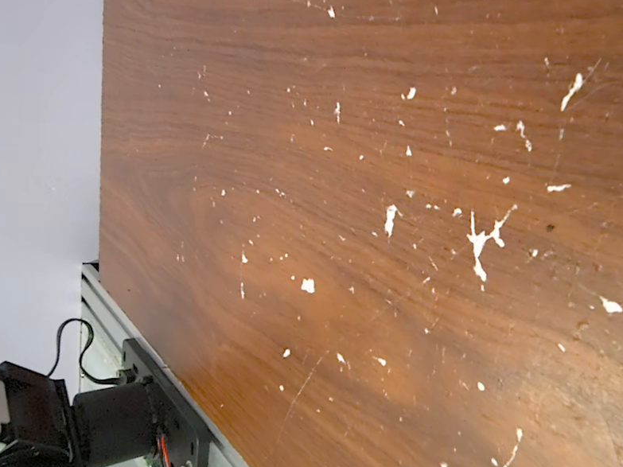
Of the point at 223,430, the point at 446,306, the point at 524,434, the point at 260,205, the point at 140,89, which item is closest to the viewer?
the point at 524,434

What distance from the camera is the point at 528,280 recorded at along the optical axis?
0.625 feet

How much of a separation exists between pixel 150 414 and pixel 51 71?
0.409 metres

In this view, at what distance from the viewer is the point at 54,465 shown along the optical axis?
0.469 metres

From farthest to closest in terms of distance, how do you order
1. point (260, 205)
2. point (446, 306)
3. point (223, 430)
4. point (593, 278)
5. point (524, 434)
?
point (223, 430) > point (260, 205) > point (446, 306) > point (524, 434) > point (593, 278)

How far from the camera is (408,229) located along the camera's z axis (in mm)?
244

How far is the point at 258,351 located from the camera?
367 millimetres

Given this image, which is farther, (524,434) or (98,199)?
(98,199)

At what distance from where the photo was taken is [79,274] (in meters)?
0.761

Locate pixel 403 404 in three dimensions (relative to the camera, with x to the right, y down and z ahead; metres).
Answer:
(0.046, 0.077, 0.251)

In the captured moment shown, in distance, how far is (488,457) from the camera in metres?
0.208

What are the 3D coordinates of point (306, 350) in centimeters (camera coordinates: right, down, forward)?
(0.1, 6.4, 31.9)

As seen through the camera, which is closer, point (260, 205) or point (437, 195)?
point (437, 195)

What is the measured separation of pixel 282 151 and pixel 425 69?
0.121 m

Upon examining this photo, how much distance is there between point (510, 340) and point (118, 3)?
53.5 cm

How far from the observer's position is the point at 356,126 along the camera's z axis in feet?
0.900

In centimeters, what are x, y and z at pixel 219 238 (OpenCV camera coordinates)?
(-6.0, 0.4, 40.9)

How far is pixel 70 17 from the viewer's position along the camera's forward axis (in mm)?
699

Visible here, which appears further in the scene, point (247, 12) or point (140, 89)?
point (140, 89)

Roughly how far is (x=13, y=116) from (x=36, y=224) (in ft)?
0.393

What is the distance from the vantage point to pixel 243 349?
0.385 meters

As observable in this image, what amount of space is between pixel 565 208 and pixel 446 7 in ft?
0.319

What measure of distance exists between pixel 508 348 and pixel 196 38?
0.333 meters
